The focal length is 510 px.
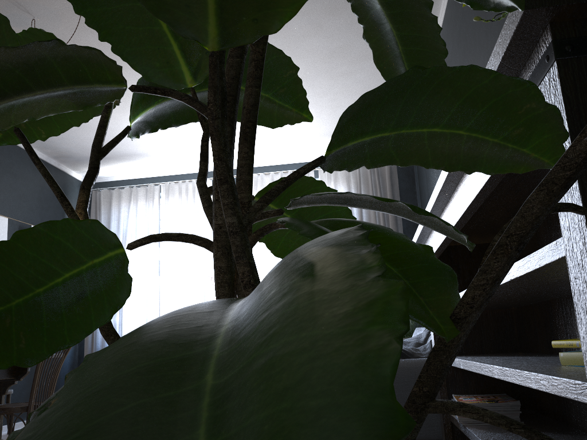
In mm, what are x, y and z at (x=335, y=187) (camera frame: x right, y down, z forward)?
(502, -483, 6062)

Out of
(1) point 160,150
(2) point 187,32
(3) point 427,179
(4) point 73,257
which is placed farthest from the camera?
(1) point 160,150

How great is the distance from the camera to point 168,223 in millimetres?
6301

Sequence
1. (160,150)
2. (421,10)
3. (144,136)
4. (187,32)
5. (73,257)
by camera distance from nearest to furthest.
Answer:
1. (187,32)
2. (73,257)
3. (421,10)
4. (144,136)
5. (160,150)

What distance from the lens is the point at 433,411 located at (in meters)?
0.31

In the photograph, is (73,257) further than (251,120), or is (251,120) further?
(251,120)

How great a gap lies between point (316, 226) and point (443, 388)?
218cm

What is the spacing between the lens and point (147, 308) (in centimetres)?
608

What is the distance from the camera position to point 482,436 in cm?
168

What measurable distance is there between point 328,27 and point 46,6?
77.4 inches

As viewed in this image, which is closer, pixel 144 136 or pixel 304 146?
pixel 144 136

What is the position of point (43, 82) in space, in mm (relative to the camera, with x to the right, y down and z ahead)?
(-179, -104, 364)

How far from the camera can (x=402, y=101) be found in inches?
15.2

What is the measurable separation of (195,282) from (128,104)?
2229mm

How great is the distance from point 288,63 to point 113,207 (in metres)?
6.31

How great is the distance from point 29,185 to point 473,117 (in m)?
6.07

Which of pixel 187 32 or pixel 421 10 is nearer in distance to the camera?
pixel 187 32

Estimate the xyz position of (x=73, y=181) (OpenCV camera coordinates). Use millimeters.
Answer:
(-2821, -599, 6506)

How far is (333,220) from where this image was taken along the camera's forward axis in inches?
15.1

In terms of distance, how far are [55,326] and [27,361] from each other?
0.03 meters

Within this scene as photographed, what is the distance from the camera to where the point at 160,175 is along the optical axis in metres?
6.64

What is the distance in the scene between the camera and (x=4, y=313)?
0.35 metres

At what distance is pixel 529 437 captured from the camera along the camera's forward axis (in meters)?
0.28
